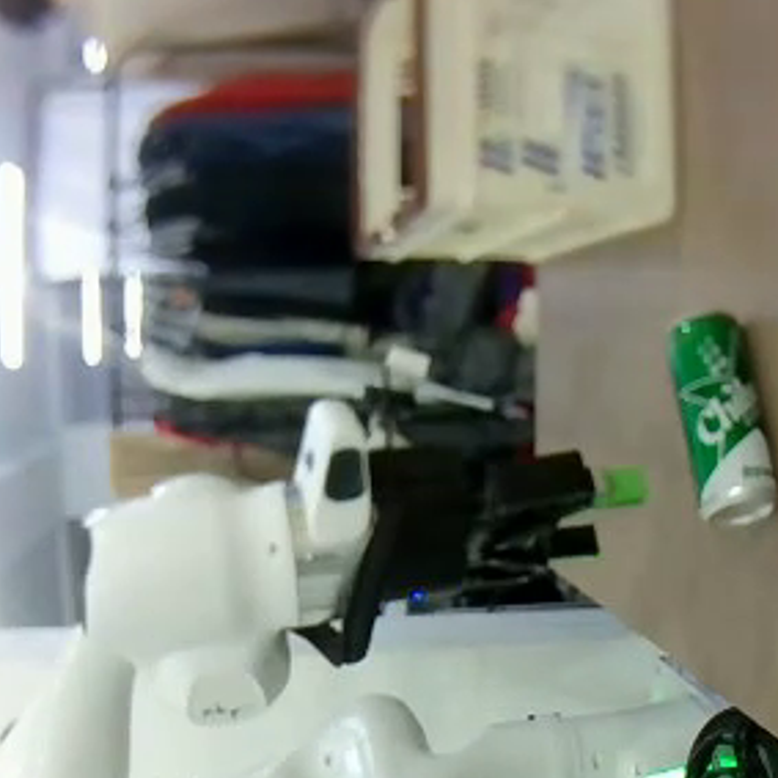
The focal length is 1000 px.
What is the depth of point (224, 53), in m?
2.10
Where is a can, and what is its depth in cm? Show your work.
Location: (710, 350)
Endpoints: (700, 317), (744, 524)
Apparent span = sqrt((744 - 700)^2 + (524 - 317)^2) = 212 px
Actual span ≈ 14.1 cm
Distance from the camera = focal length * actual span / apparent span = 1000 * 14.1 / 212 = 66.5 cm
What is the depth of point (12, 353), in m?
3.20
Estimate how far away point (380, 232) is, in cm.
92.6
